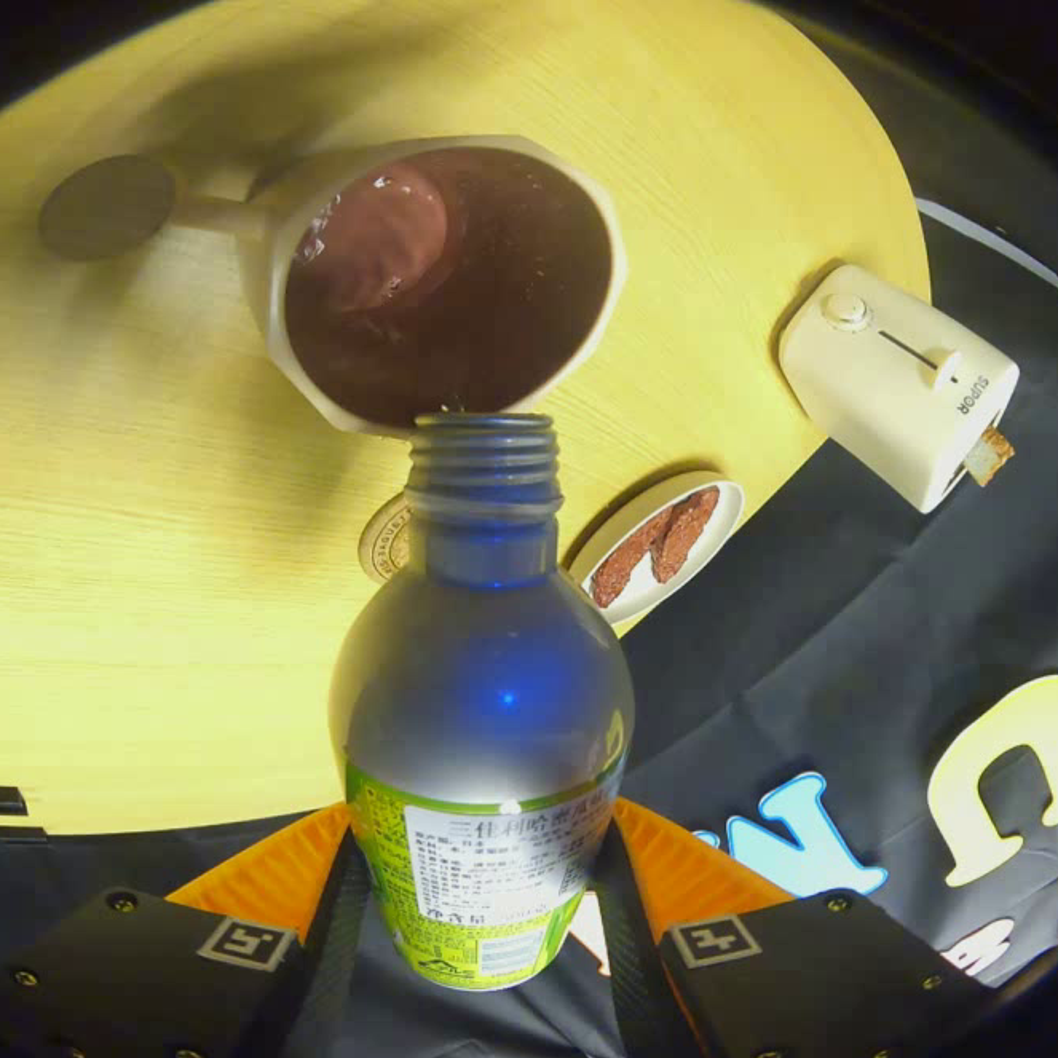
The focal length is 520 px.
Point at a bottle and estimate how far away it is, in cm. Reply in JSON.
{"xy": [479, 699], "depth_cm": 8.3}
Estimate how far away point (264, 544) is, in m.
0.250
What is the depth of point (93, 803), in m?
0.355
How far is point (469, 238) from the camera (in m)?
0.135
